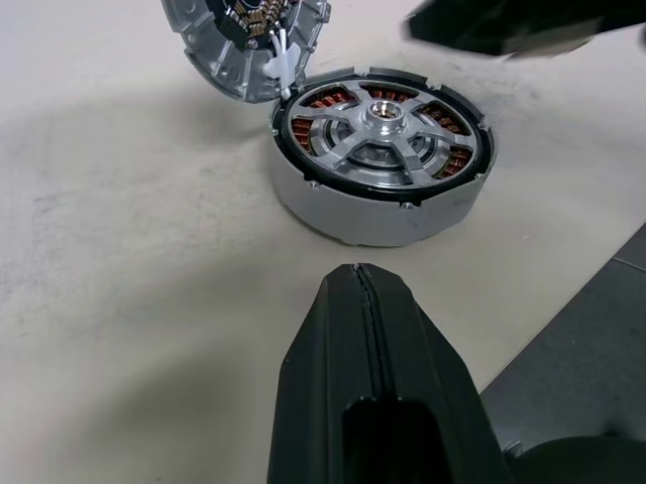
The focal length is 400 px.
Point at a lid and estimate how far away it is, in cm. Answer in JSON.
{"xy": [249, 47], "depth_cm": 15.8}
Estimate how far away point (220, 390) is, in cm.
12.1
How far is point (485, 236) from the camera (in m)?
0.168
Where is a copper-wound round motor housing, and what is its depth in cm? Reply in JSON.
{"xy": [382, 160], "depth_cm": 16.1}
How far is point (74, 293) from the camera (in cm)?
14.4
